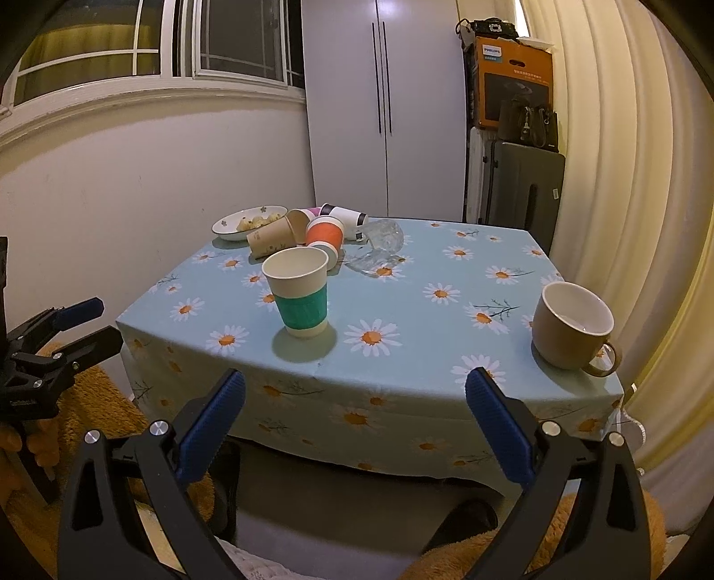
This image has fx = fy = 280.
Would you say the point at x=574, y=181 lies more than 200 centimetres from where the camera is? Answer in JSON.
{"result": false}
